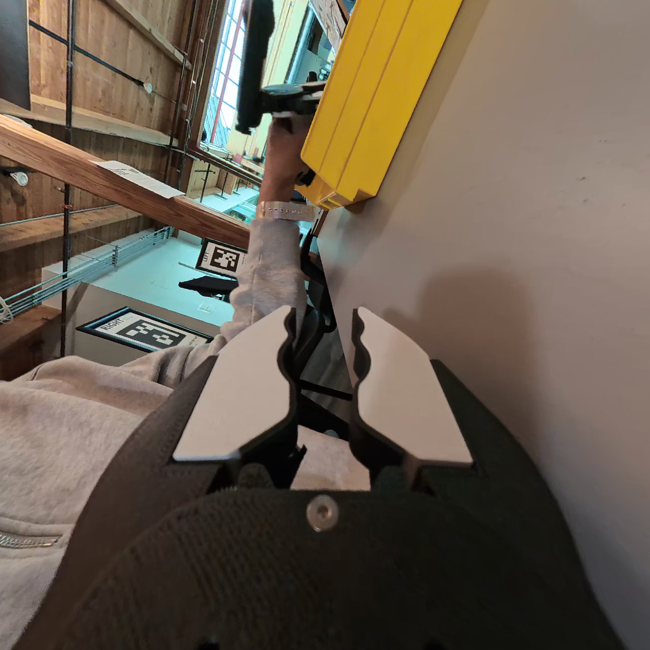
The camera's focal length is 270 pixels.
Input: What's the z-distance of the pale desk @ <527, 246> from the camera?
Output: 11.5 cm
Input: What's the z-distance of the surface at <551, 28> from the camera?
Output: 14.8 cm
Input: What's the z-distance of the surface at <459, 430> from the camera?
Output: 7.1 cm
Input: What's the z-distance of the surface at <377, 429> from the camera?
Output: 7.1 cm
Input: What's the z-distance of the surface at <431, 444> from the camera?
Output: 6.7 cm
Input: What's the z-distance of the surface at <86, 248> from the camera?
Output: 417.5 cm
